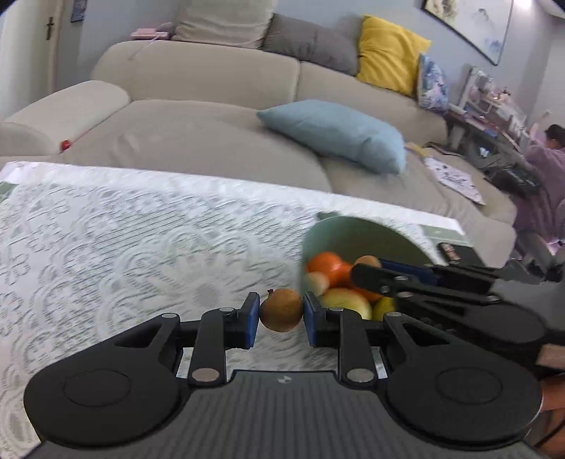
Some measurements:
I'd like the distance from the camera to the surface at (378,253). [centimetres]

35.5

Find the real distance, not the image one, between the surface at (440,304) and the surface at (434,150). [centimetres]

142.9

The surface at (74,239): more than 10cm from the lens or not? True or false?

true

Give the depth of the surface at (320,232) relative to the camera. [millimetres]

311

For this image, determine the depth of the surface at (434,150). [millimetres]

1226

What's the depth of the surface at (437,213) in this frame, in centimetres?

71.1

